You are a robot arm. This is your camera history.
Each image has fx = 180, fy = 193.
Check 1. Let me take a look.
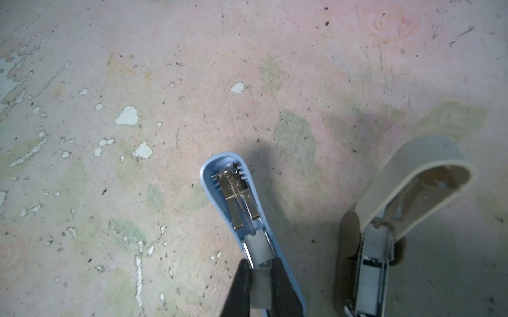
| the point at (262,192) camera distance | 5.4 inches |
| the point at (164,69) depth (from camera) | 6.5 inches |
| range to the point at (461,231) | 4.8 inches |
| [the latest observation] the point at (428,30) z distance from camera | 5.9 inches |
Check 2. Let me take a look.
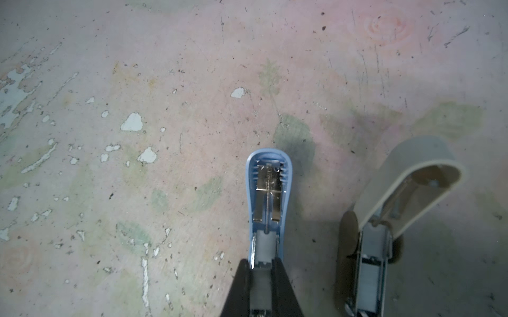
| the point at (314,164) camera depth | 5.5 inches |
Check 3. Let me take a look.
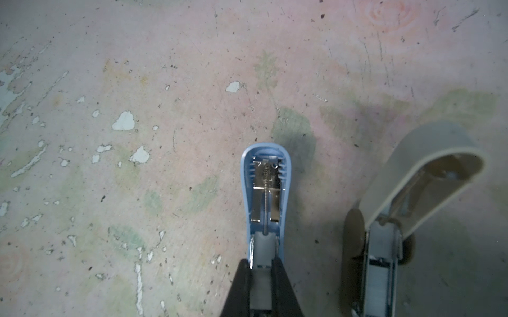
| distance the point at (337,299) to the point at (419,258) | 2.3 inches |
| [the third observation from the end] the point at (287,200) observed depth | 5.3 inches |
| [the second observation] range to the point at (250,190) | 4.4 inches |
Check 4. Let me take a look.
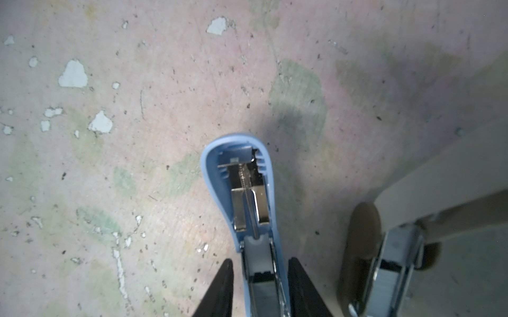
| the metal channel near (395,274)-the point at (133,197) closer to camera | the metal channel near (395,274) |
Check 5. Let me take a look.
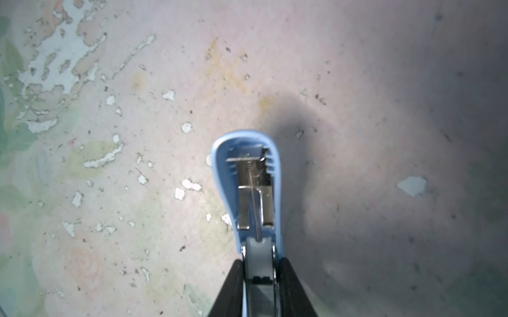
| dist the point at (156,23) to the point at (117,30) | 1.3 inches |
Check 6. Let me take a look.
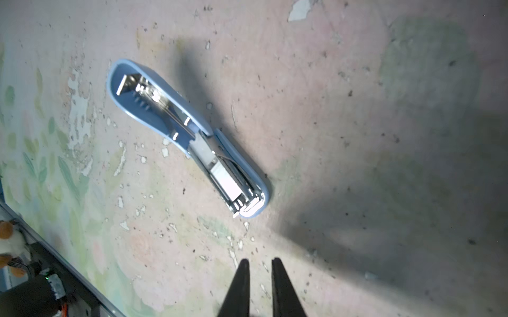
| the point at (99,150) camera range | 7.5 inches |
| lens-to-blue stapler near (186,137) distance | 4.5 inches |
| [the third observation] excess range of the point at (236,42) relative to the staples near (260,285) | 3.0 inches |
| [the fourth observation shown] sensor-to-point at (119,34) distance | 4.5 inches |
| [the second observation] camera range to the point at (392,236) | 4.2 inches |
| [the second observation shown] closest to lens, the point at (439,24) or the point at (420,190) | the point at (420,190) |
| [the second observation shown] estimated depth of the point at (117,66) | 7.0 inches |
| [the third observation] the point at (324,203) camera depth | 5.0 inches |
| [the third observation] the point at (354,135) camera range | 5.2 inches |
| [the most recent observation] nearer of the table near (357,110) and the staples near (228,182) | the table |
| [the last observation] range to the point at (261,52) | 4.1 inches |
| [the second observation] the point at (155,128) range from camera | 6.3 inches |
